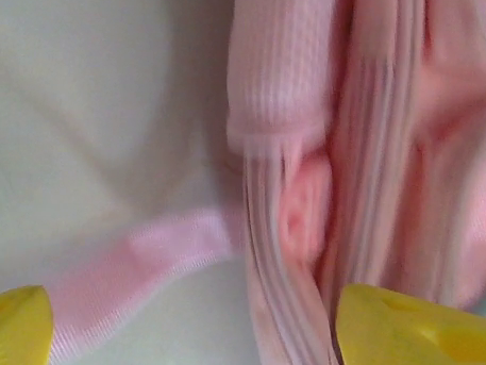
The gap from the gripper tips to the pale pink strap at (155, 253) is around 8.3 cm.
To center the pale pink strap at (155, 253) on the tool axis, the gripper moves 1.5 cm left and 4.2 cm down.
